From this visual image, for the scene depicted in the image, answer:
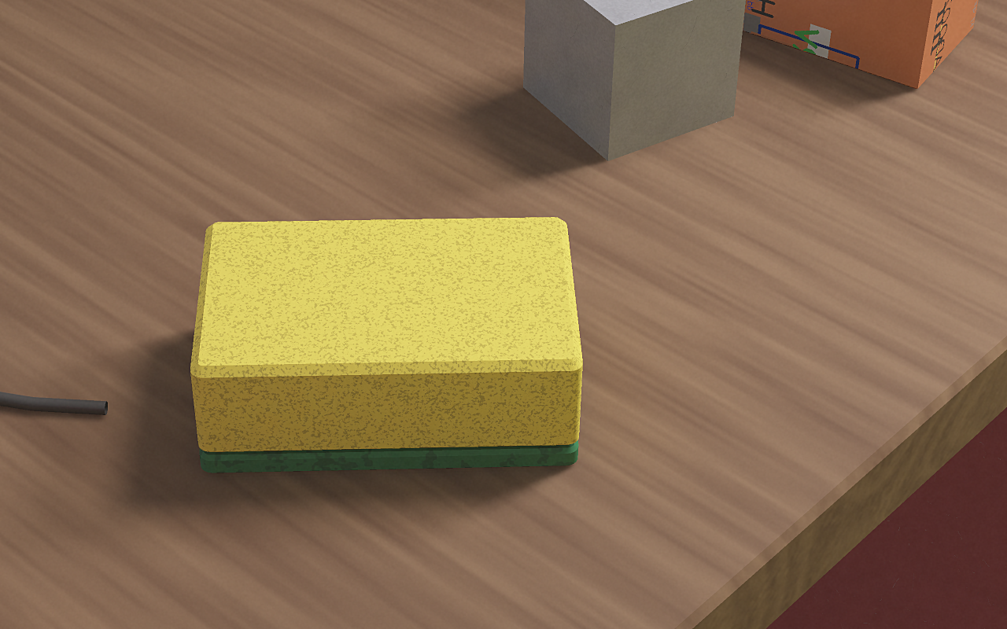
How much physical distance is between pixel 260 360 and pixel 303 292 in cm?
2.7

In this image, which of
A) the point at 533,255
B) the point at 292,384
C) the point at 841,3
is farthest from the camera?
the point at 841,3

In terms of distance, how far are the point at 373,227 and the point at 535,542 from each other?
0.309 ft

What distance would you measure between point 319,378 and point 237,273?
0.042 meters

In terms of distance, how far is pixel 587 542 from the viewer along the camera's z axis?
0.482 metres

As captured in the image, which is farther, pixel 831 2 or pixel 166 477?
pixel 831 2

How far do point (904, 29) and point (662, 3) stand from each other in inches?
3.47

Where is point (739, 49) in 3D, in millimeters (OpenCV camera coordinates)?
(70, -79, 607)

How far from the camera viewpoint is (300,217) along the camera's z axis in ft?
1.901

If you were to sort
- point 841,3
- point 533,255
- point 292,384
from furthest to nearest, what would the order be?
point 841,3
point 533,255
point 292,384

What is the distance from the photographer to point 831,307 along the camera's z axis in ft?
1.809

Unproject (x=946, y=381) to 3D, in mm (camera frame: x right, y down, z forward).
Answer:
(114, 17, 528)

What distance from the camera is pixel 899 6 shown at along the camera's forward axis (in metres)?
0.622

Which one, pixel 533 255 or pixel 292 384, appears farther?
pixel 533 255

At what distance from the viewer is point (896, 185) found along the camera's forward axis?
59.5cm

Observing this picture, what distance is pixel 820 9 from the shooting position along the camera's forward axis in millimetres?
638

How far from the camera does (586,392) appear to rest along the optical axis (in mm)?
523

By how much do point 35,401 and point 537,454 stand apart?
12.7cm

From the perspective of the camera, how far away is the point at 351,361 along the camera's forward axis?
1.573 ft

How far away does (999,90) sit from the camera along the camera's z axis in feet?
2.086

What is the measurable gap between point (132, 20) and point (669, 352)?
0.231 m

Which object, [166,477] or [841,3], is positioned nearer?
[166,477]

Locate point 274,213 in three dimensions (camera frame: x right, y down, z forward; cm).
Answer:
(-6.5, -2.9, 58.1)
